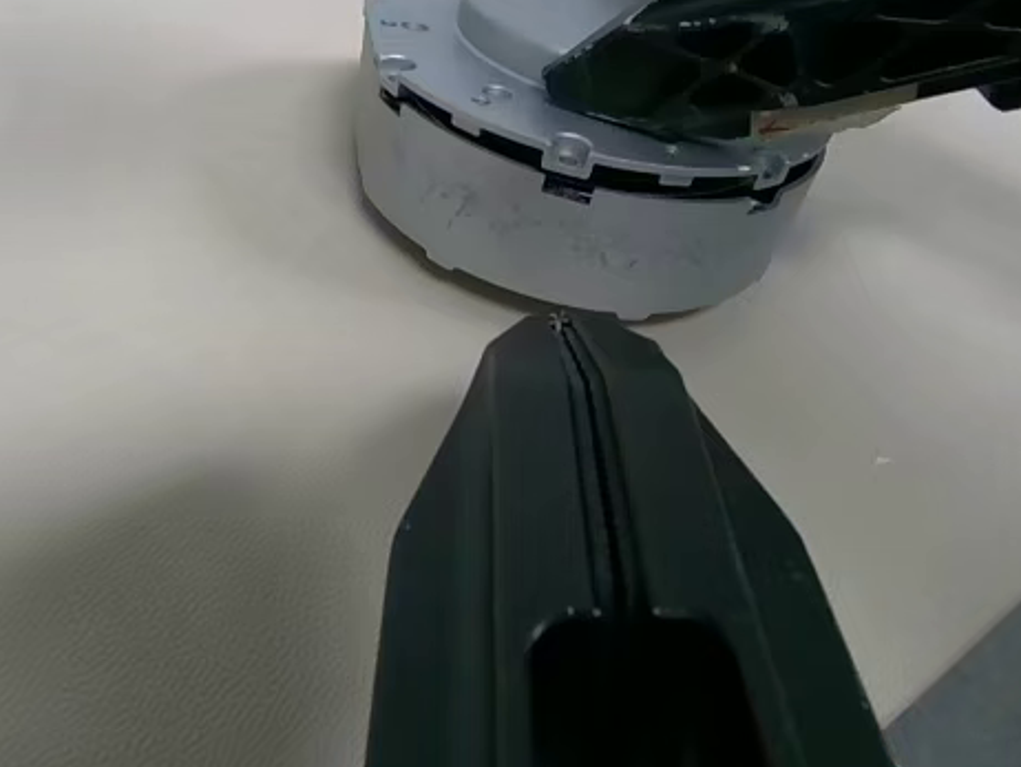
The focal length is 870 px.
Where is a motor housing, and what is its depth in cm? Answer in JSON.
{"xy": [555, 237], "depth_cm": 14.1}
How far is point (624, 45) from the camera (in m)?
0.125
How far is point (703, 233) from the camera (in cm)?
14.1
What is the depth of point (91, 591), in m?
0.100
